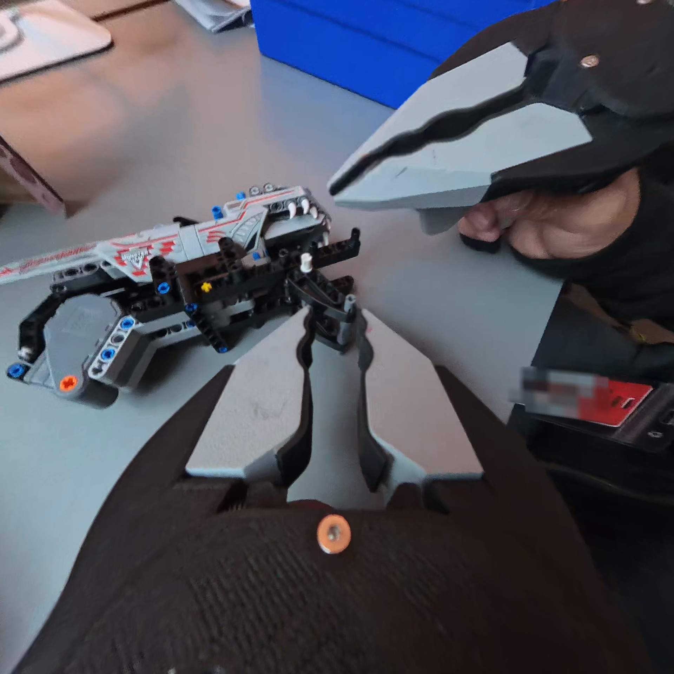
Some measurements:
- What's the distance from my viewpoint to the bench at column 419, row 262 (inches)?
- 8.6 inches
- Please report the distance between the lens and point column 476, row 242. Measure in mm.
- 227 millimeters
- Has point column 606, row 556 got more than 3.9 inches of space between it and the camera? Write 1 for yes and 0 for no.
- 1
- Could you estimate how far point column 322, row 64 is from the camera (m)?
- 0.311 meters
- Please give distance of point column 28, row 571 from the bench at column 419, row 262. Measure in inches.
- 10.7 inches
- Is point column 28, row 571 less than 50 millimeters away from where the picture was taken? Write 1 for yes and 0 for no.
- 0
